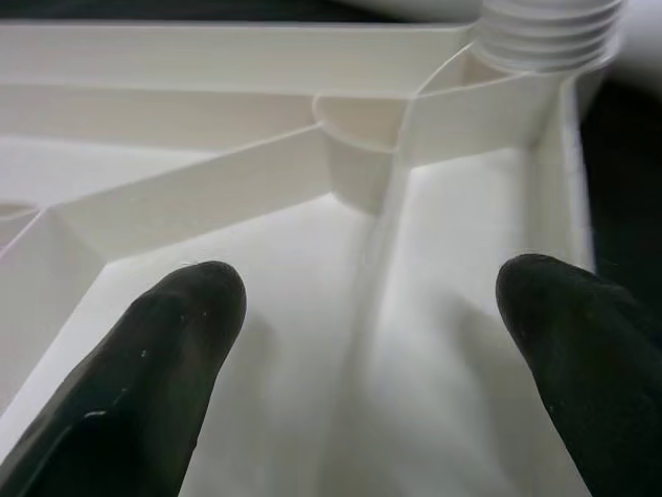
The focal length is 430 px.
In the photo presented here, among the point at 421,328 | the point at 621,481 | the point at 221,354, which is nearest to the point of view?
the point at 621,481

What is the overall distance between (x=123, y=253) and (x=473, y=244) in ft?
0.471

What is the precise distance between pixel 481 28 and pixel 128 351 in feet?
0.605

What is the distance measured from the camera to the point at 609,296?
0.070 metres

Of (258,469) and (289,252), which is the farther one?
(289,252)

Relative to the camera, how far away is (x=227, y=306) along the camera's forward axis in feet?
0.281

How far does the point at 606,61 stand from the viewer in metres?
0.163

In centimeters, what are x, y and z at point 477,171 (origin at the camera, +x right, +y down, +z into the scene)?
(6.1, -3.2, 17.6)

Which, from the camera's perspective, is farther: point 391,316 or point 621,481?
point 391,316

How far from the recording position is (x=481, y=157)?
180 millimetres

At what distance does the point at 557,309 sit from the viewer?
0.253ft

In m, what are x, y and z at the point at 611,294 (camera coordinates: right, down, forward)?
(0.048, 0.008, 0.071)

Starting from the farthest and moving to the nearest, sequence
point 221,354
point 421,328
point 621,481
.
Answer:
point 421,328 > point 221,354 > point 621,481

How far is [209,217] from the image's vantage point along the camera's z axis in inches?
7.15

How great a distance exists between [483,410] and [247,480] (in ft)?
0.210

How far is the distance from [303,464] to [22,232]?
0.431 feet

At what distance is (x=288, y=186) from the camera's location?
0.180 m

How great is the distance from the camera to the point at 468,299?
0.136m

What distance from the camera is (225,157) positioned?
6.67 inches

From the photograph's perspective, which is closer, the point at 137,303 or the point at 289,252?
the point at 137,303

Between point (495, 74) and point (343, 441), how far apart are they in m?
0.158

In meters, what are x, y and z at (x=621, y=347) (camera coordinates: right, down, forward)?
(0.044, 0.015, 0.063)
